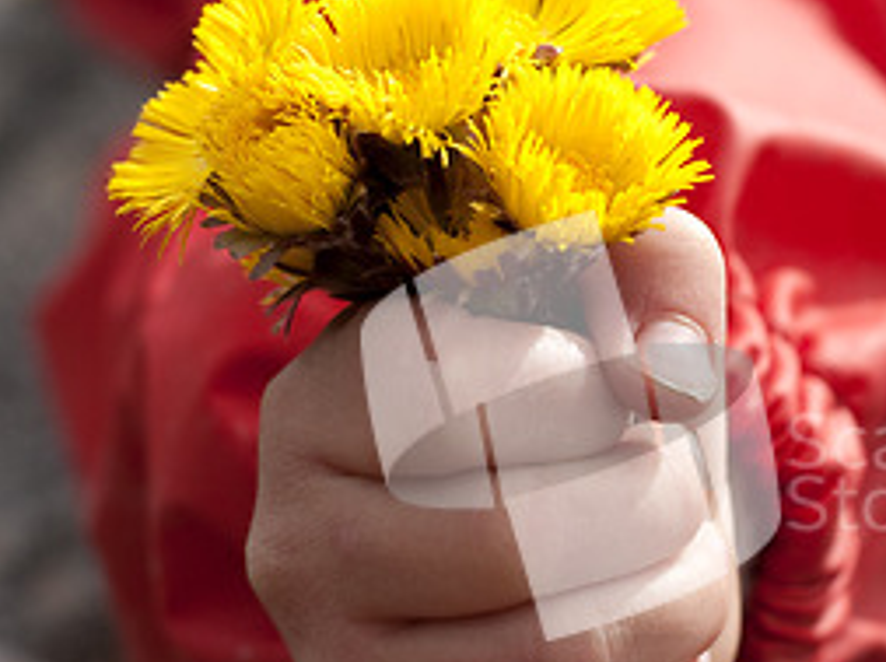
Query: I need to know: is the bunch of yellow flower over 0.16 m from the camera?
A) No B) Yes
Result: B) Yes
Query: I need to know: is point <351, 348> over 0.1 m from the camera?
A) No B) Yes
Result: B) Yes
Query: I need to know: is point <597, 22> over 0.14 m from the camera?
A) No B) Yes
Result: B) Yes
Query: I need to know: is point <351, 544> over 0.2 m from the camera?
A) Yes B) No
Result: A) Yes
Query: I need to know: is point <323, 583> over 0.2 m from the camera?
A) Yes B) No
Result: A) Yes
